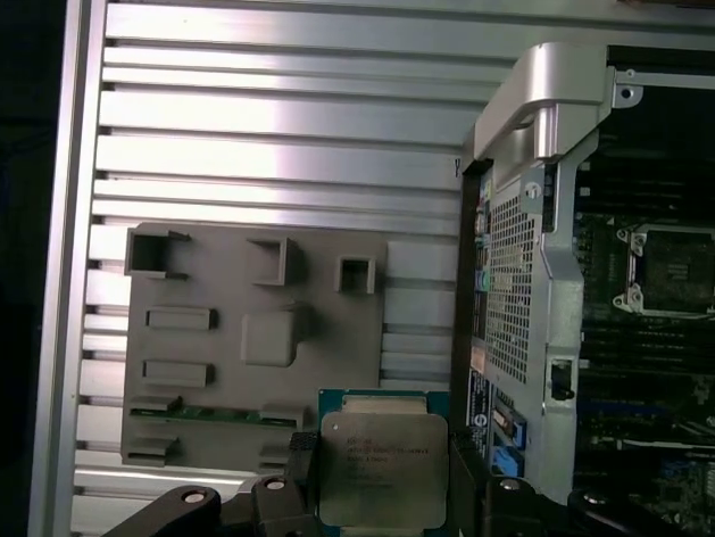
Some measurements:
Between the grey fixture plate near x=341, y=354 and the cpu near x=383, y=471, the one lying at greater depth is the grey fixture plate.
The camera is separated from the surface at x=127, y=261 by 349 millimetres.
The camera depth at the surface at x=431, y=48 is 398 millimetres.
Taking depth into account, the cpu near x=383, y=471 and the grey fixture plate near x=341, y=354 are 237 millimetres apart.
In camera coordinates, the surface at x=571, y=139 has a depth of 226 millimetres.
